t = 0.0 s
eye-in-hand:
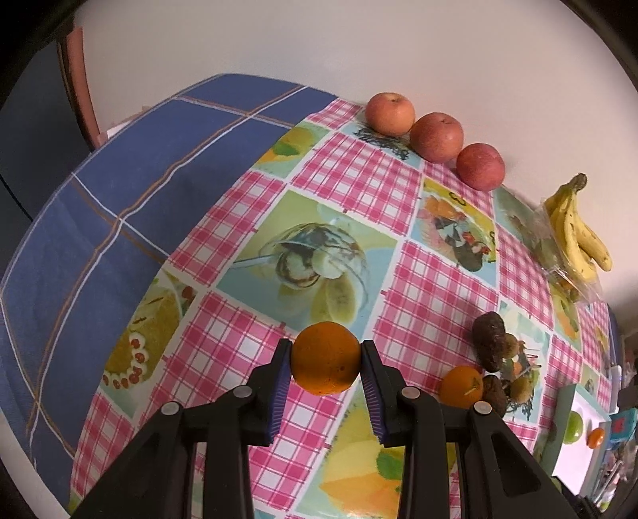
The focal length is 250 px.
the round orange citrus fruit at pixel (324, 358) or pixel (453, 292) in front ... The round orange citrus fruit at pixel (324, 358)
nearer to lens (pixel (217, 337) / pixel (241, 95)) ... Pixel (217, 337)
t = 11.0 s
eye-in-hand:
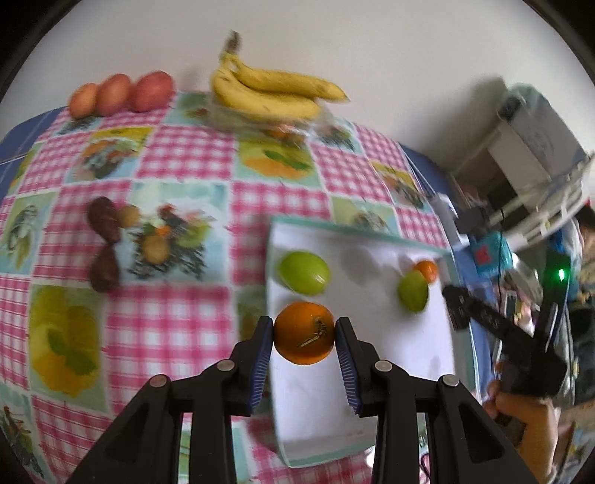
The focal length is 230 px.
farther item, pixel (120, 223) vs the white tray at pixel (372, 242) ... The white tray at pixel (372, 242)
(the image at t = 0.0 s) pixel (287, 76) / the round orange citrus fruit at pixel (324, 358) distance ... 48.7 cm
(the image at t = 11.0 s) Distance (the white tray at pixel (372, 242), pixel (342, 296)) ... 8.5 cm
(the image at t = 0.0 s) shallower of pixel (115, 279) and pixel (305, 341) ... Pixel (305, 341)
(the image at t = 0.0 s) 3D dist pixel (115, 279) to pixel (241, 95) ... 34.5 cm
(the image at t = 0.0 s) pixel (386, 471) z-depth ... 13.5 cm
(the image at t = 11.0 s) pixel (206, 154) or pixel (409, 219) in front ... Pixel (206, 154)
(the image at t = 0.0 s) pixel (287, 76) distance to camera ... 34.0 cm
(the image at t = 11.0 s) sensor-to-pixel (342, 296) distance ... 24.3 cm
